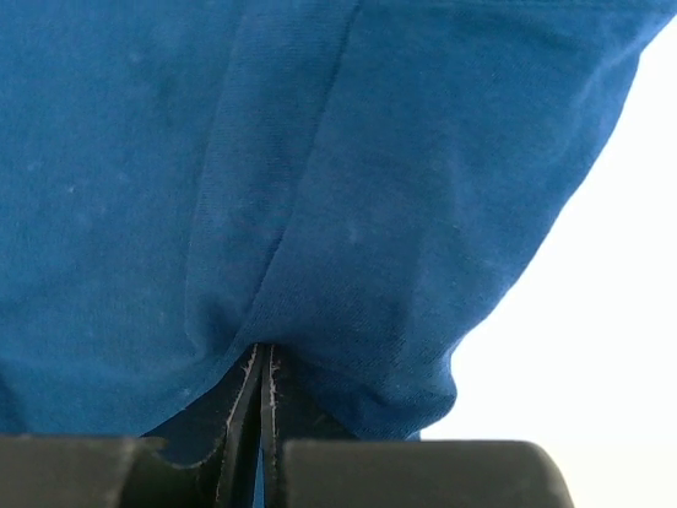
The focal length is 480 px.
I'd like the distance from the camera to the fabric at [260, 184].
Close to 5.0 in.
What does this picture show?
It shows a close-up of a piece of blue cloth above a dark gripper, with a bright white area behind it.
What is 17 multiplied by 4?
17 multiplied by 4 is 68.
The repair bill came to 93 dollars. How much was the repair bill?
93 dollars
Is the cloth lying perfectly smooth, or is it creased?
It is creased, with folds near the gripper.
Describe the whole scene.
Blue cloth with visible seams fills most of the view. The dark jaws of a gripper are at the bottom edge, right by the cloth. The background on the right is plain and very bright white.
